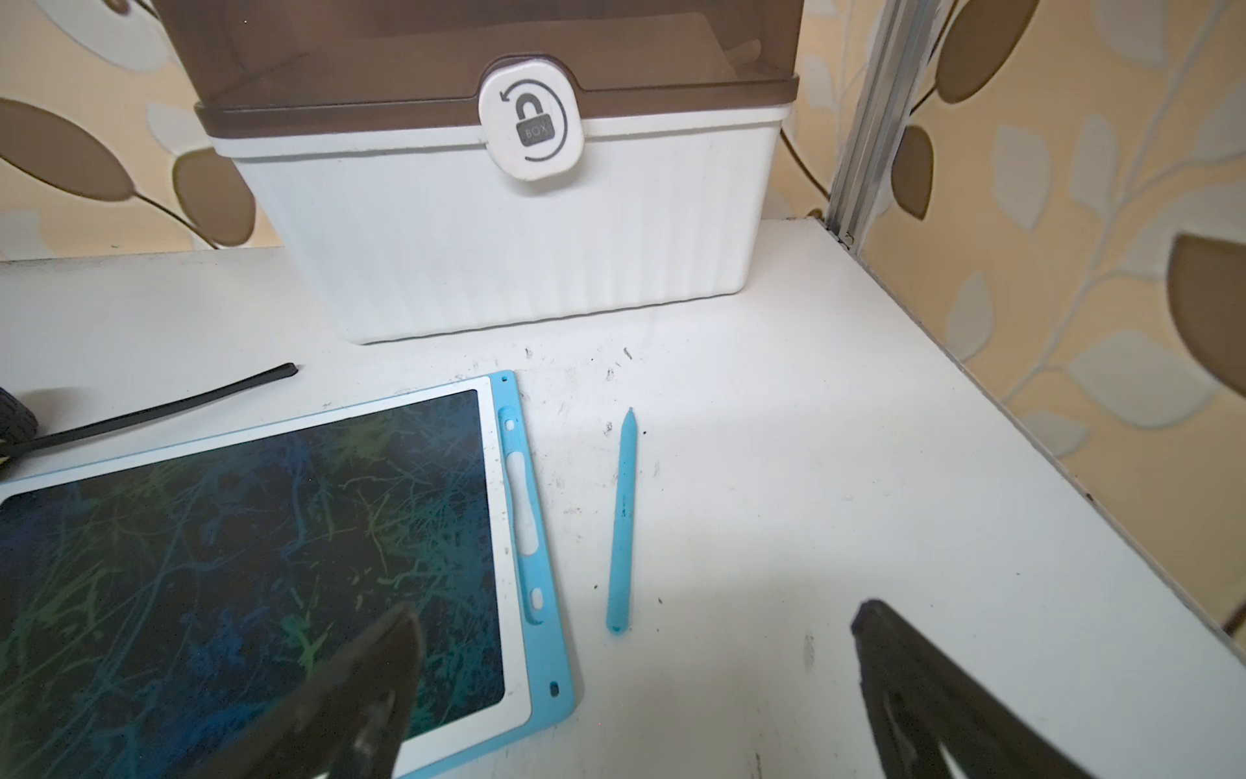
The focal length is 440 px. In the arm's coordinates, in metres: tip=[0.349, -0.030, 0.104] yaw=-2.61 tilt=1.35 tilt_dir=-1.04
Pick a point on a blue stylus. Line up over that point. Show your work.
Blue stylus: pixel (620, 556)
Spot straight below the gripper: (631, 750)
Offset right in the picture ≈ -0.005 m
Offset up in the picture ≈ 0.066 m
Picture right, in the arm's axes = (cos(yaw), sin(yaw)) = (cos(-2.61), sin(-2.61)) = (-0.862, -0.507)
Picture up, in the arm's axes = (-sin(yaw), cos(yaw)) = (0.507, -0.862)
Move = offset right × picture right + offset up × picture up = -0.005 × (-0.862, -0.507) + 0.066 × (0.507, -0.862) = (0.038, -0.054) m
Target = tip + move = (0.349, -0.030) + (0.038, -0.054) = (0.387, -0.084) m
Distance to move = √(0.038² + (-0.054)²) = 0.066 m
Lined up to begin with (within 0.02 m)? 0.066 ≥ 0.02, so no
